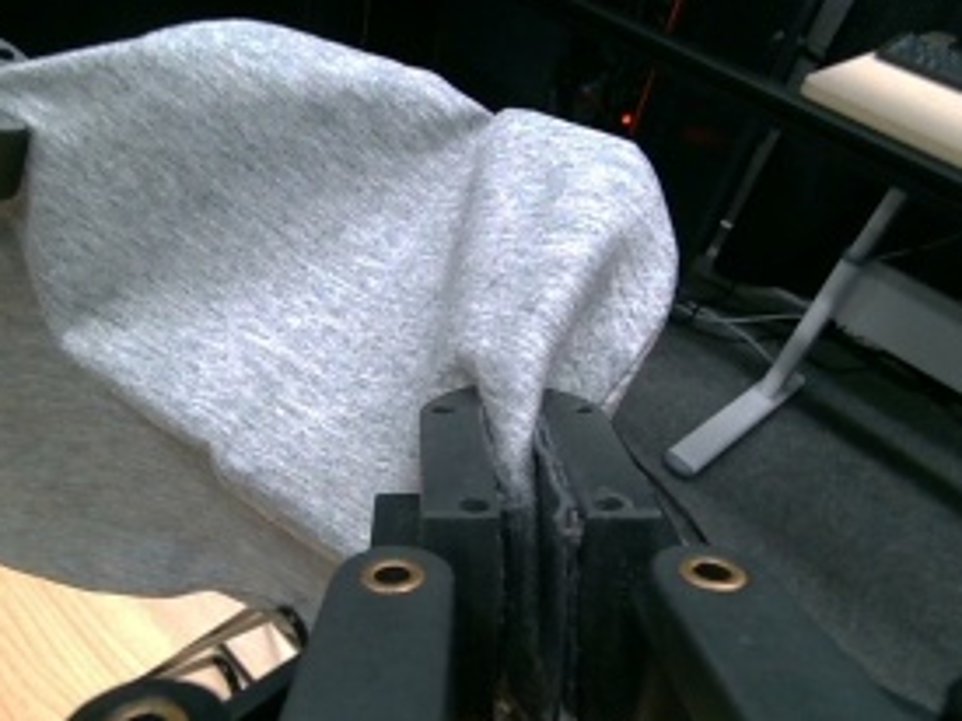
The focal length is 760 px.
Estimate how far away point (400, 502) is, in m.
0.09
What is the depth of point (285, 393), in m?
0.14
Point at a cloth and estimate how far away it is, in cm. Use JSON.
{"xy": [299, 246], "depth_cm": 16.2}
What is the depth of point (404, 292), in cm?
15.5
